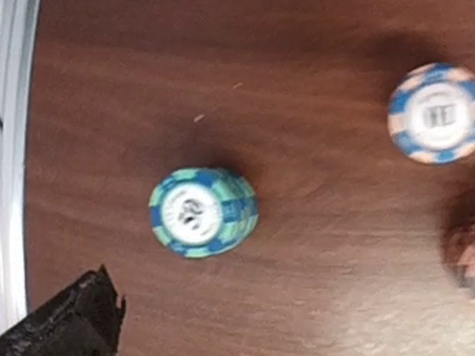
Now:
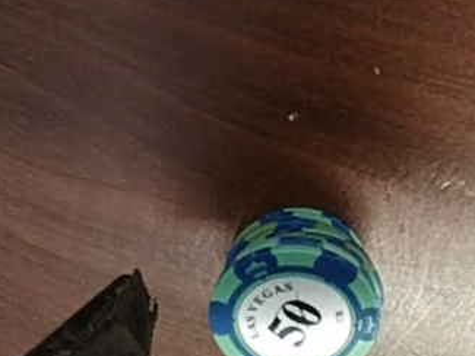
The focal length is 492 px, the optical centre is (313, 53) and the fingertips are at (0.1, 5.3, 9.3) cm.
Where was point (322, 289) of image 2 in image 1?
[202, 191]
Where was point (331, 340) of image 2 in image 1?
[210, 224]
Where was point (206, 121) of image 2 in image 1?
[158, 128]
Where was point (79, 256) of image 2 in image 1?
[100, 220]
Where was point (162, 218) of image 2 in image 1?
[143, 188]
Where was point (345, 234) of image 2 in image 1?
[233, 176]
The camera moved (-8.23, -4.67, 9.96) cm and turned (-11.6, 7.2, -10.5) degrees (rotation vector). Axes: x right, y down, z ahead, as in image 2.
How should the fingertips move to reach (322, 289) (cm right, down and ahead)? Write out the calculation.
In image 1: (202, 191)
Lens distortion: significant, but it mostly cancels in the depth
With the camera's turn undone = (202, 191) rotated by (11.6, -7.2, 10.5) degrees = (125, 64)
Shift in y = 64 - 289 = -225 px
Pixels from centre = 64 - 53 = 11 px
Depth = (focal length · move down - pixels from centre · move ahead) / shift = (492 · (-4.67) - 11 · 9.96) / (-225) = (-2297.64 - 109.56) / (-225) = -2407.2 / (-225) = 10.7 cm
Right of the camera ≈ 0.2 cm
Down from the camera ≈ 5.6 cm
Offset = (right, down, depth) - fingertips = (0.2, 5.6, 10.7) - (0.1, 5.3, 9.3) = (0.1, 0.3, 1.4) cm
Is that point where the fingertips would close? maybe
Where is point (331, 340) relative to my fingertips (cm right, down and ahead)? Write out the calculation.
In image 1: (210, 224)
Lens distortion: too large to triangulate
Depth ≈ 10.2 cm
Right of the camera ≈ 0.4 cm
Down from the camera ≈ 6.7 cm
Offset = (right, down, depth) - fingertips = (0.4, 6.7, 10.2) - (0.1, 5.3, 9.3) = (0.3, 1.4, 0.9) cm
Is that point where the fingertips would close? maybe
